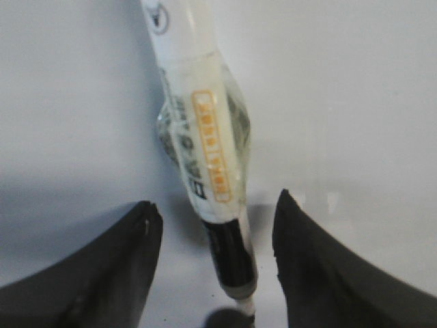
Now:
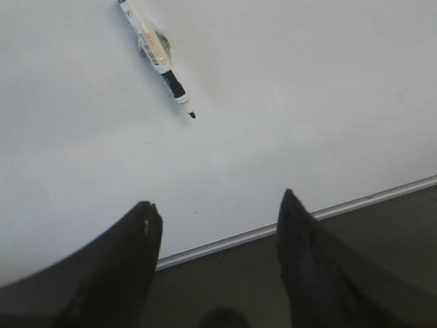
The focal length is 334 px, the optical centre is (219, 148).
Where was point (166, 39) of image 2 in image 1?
[246, 120]
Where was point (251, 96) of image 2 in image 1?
hidden
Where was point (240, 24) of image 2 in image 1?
out of view
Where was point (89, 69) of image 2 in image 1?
[0, 135]
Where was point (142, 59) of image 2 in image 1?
[161, 146]
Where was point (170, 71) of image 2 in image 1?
[234, 221]
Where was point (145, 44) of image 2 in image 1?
[185, 133]
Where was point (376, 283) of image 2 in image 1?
on the gripper
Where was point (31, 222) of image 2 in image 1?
out of view
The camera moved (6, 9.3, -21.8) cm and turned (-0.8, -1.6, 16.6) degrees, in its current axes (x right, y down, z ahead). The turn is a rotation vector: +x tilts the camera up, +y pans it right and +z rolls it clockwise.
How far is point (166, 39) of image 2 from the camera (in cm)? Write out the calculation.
Same point in image 1: (246, 120)
Lens distortion: small
Corrected for the turn = (246, 120) rotated by (0.8, 1.6, -16.6) degrees = (245, 107)
Disparity in x = 245 - 166 = 79 px
Pixels from centre = 245 - 219 = 26 px
Depth = (focal length * move right - pixels from centre * move ahead) / disparity = (334 * 6 - 26 * (-21.8)) / 79 = (2004 - (-566.8)) / 79 = 2570.8 / 79 = 32.5 cm
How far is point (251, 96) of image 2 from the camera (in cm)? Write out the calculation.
Same point in image 1: hidden, so can't triangulate
Estimated depth ~ 37.7 cm
